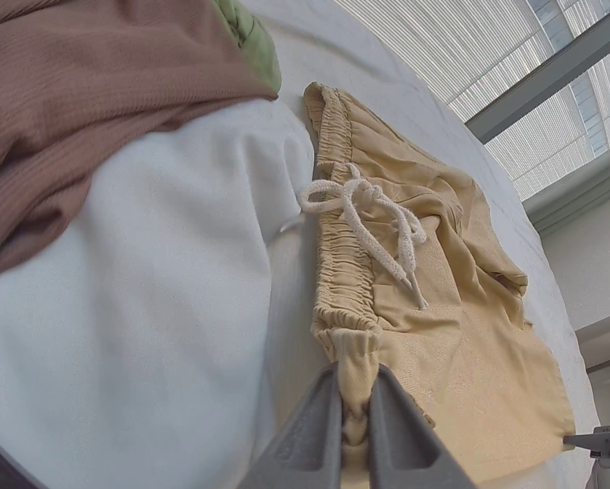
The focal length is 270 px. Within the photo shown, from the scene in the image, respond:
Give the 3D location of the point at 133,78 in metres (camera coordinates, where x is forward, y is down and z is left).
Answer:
(0.101, -0.073, 0.081)

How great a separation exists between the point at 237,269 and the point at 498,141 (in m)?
1.628

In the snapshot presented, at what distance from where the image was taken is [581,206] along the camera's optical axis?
1.252 m

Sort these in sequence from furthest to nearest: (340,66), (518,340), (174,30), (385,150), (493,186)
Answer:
(493,186)
(340,66)
(518,340)
(385,150)
(174,30)

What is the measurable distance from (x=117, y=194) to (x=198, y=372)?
6.9cm

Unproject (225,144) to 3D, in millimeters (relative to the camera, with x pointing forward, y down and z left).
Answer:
(121, -46, 38)

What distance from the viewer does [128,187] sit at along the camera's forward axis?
0.303 ft

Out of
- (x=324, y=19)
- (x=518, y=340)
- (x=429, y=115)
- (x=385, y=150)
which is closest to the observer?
(x=385, y=150)

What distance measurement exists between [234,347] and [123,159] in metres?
0.084

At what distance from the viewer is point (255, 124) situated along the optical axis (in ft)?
0.468

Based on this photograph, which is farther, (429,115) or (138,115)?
(429,115)

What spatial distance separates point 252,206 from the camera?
0.126 metres

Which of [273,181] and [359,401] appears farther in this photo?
[273,181]

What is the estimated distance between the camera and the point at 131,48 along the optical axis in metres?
0.105

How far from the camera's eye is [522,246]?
0.607 m

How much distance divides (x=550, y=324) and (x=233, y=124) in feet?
2.486

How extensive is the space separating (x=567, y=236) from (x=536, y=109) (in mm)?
1057

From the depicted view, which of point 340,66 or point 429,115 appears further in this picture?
point 429,115

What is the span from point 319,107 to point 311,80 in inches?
3.25

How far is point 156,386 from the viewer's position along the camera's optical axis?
78 millimetres

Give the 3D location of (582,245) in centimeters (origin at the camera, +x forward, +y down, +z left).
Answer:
(130.3, 4.7, -194.7)

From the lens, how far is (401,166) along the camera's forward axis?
0.232 m

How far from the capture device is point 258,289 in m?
0.122
